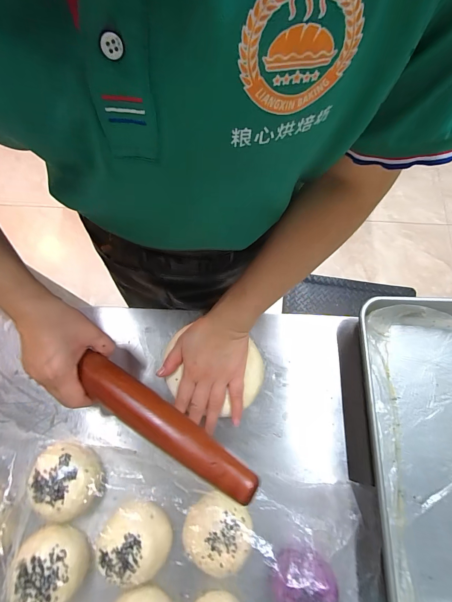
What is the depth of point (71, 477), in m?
0.345
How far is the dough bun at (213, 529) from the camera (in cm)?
35.9
